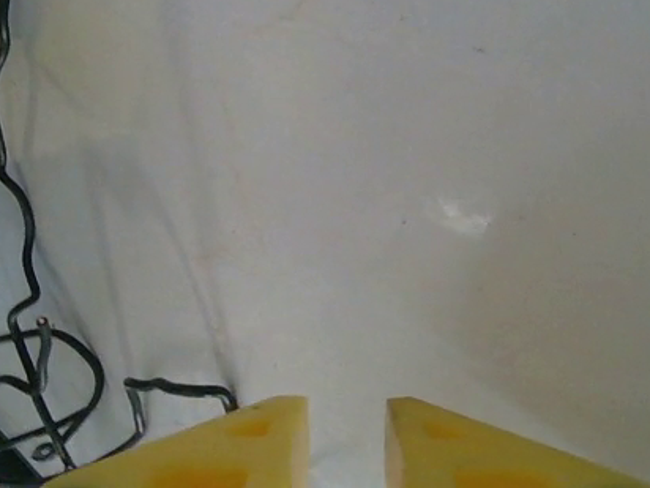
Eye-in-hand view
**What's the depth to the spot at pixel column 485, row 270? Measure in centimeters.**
9.5 centimeters.

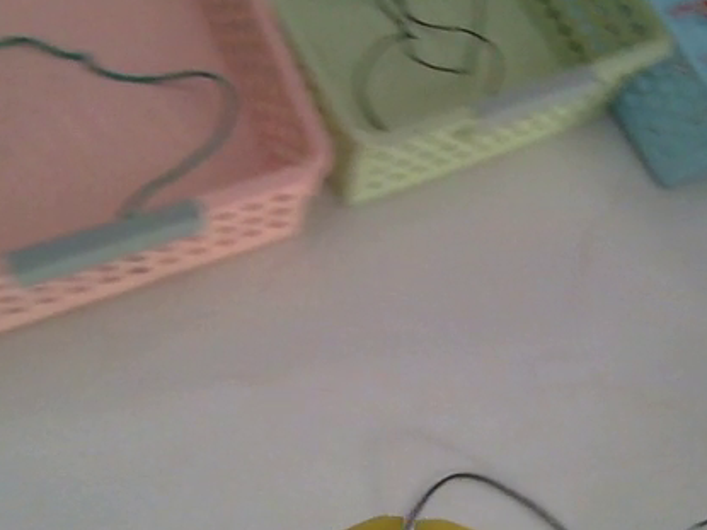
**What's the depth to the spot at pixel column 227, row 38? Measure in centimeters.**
39.9 centimeters.

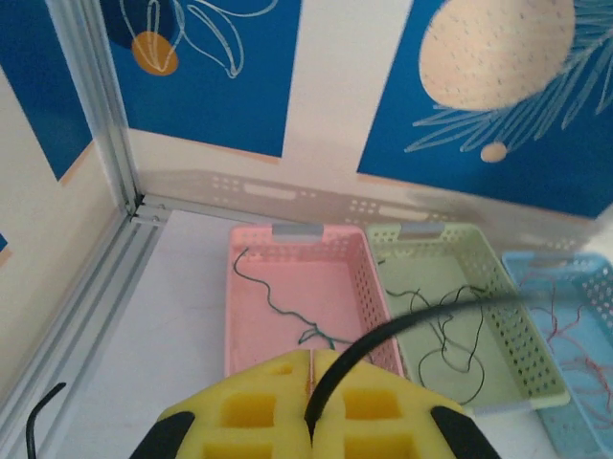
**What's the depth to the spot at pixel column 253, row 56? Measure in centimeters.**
49.2 centimeters.

